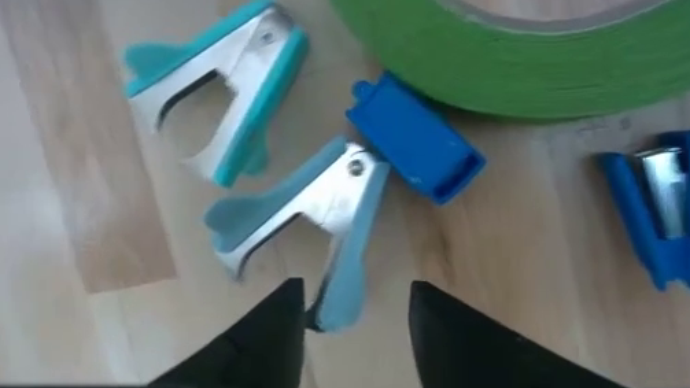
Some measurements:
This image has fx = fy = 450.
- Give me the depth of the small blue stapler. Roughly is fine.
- 0.10 metres
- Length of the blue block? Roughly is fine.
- 0.04 metres
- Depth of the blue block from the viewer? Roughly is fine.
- 0.11 metres
